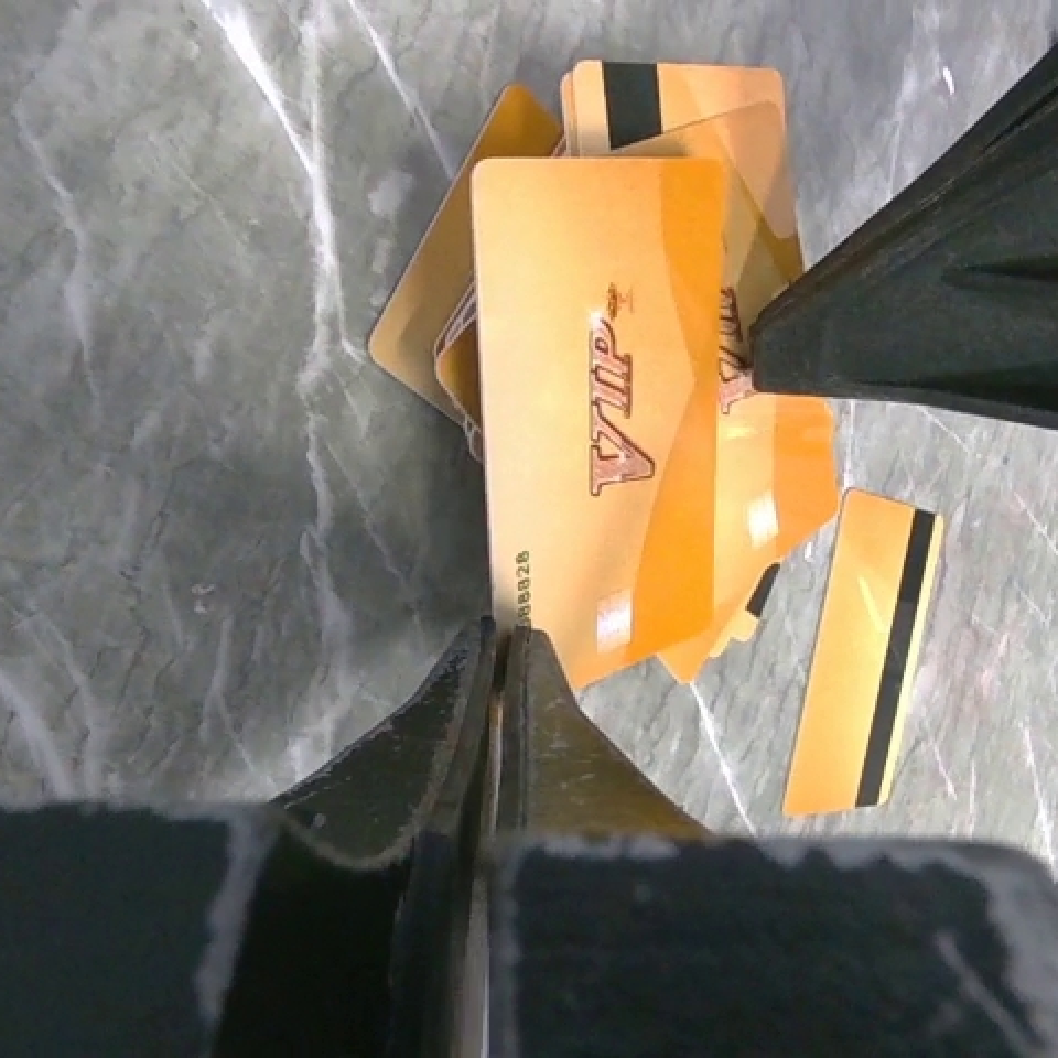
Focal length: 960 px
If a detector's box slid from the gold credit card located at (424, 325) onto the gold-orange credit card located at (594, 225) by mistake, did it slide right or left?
right
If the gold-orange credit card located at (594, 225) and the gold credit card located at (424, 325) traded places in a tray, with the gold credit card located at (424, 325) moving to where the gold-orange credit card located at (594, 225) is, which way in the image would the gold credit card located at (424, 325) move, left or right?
right
